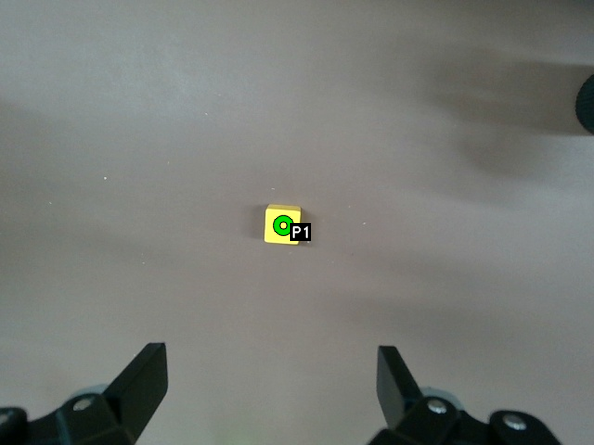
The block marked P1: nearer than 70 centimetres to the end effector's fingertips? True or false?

true

